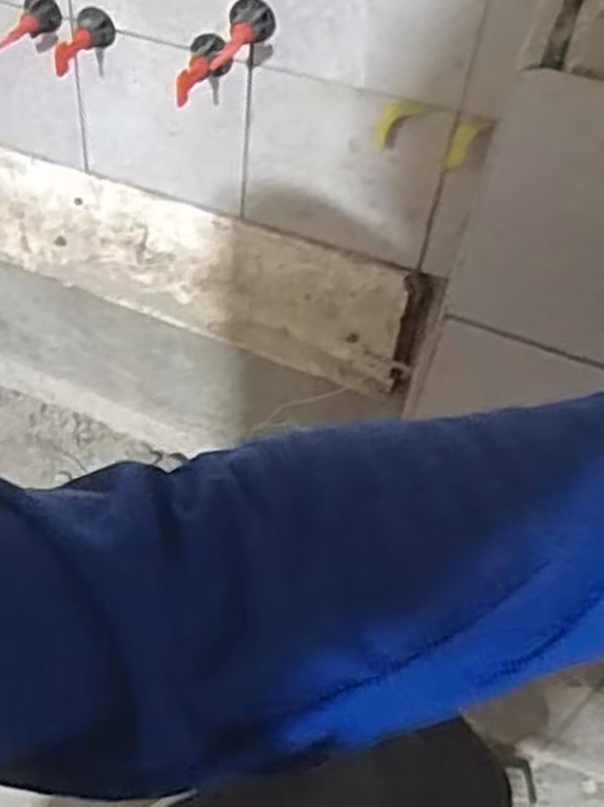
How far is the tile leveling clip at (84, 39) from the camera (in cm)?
67.7
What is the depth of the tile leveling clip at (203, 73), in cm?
64.7
